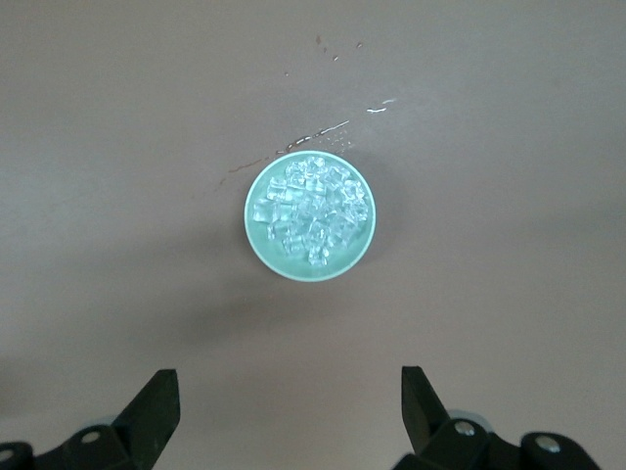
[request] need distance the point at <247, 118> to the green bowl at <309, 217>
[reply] Approx. 13.1 centimetres.
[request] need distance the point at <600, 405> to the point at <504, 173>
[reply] Approx. 33.1 centimetres.
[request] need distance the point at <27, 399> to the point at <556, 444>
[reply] Approx. 59.4 centimetres.
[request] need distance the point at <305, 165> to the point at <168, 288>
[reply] Approx. 22.3 centimetres.
